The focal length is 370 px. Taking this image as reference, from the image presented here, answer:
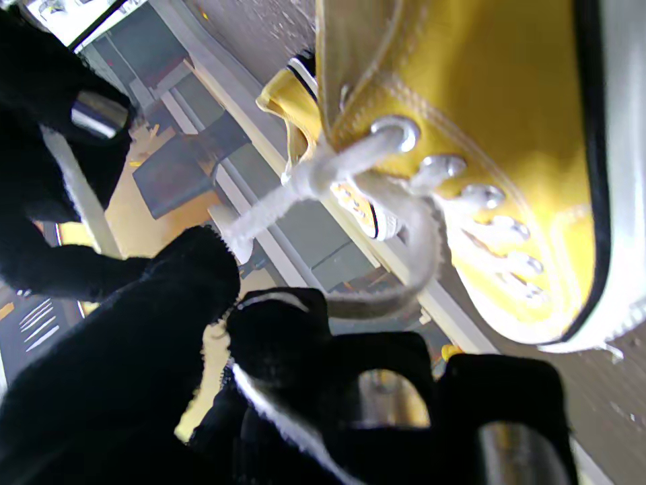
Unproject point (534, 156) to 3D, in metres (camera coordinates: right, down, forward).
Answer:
(0.048, -0.019, 0.086)

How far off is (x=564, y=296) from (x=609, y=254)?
0.91 inches

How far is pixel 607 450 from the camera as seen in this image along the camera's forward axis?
30.5 cm

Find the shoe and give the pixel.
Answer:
[496, 101]

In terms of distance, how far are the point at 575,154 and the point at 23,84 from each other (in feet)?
0.49

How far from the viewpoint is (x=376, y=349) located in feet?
0.23

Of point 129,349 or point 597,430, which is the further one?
point 597,430

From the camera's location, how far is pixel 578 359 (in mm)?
243

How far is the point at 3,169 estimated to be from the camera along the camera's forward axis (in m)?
0.13

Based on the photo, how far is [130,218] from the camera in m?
0.69

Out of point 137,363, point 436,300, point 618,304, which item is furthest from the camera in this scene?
point 436,300

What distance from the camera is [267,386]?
2.72 inches

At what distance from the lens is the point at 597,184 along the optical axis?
0.280 ft

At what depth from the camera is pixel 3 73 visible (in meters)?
0.11

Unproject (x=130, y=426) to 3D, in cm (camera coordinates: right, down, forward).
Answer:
(-2.9, 2.8, 5.4)

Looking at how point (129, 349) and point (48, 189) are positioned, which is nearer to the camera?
point (129, 349)

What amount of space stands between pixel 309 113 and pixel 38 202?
0.649 feet

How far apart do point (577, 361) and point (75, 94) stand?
0.30 m
